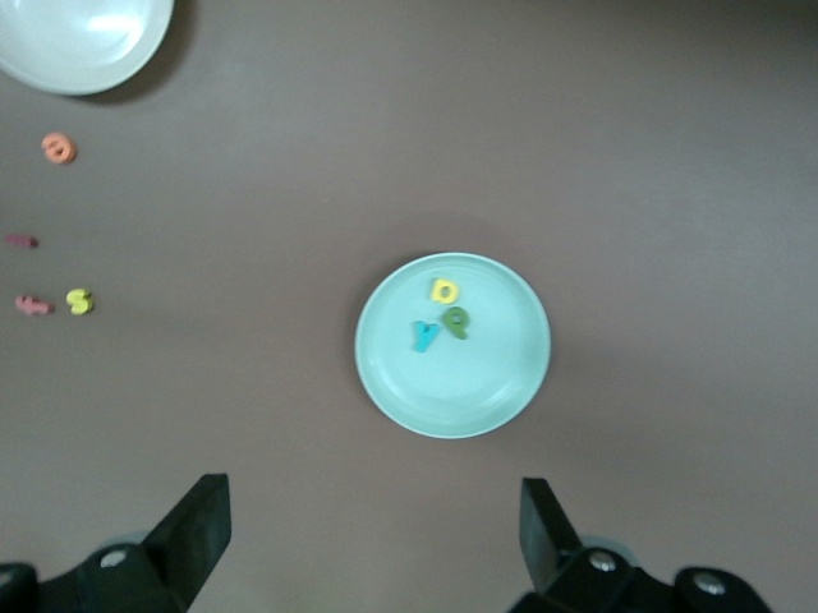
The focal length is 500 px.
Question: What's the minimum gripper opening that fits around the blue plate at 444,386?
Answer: 20.0 cm

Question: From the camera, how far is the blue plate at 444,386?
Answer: 53.9 cm

